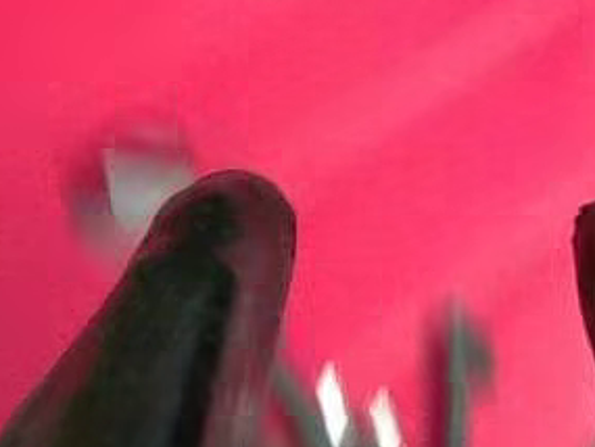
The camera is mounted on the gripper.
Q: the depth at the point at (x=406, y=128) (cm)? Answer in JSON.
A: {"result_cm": 21.9}
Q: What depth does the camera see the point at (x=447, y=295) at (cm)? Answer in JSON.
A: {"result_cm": 19.6}
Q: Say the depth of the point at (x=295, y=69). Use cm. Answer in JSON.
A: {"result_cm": 22.6}
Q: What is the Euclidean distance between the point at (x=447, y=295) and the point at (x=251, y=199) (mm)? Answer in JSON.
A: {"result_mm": 116}
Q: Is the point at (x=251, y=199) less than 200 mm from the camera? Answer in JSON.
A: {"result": true}
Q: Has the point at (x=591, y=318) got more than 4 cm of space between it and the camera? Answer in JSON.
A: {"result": true}
